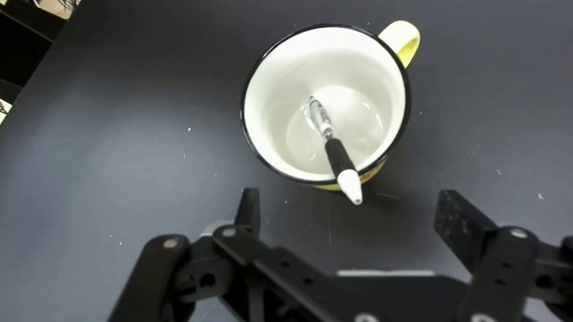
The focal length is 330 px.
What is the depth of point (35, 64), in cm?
45.8
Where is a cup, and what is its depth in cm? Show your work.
Location: (333, 63)
Edges: (244, 89), (410, 111)
Size in pixels = √((410 − 244)² + (111 − 89)²) = 167 px
Real size ≈ 9.5 cm
Depth = focal length × real size / size in pixels = 330 × 9.5 / 167 = 18.8 cm
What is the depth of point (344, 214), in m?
0.26
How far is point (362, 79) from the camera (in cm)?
19.3
